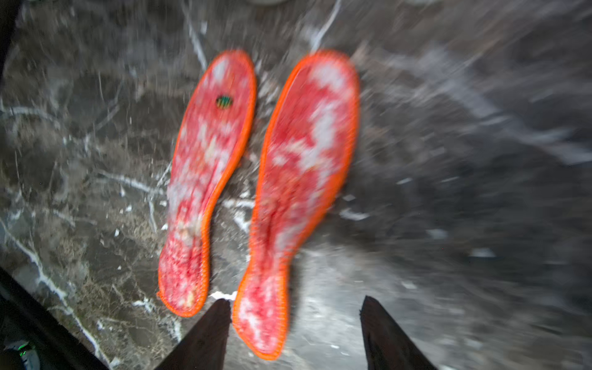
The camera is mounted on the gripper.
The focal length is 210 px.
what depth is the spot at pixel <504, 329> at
0.135 m.
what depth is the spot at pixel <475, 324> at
0.140 m.
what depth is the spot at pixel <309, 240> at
0.174 m.
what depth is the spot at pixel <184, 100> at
0.217 m.
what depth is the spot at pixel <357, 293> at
0.161 m.
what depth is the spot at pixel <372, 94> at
0.165 m.
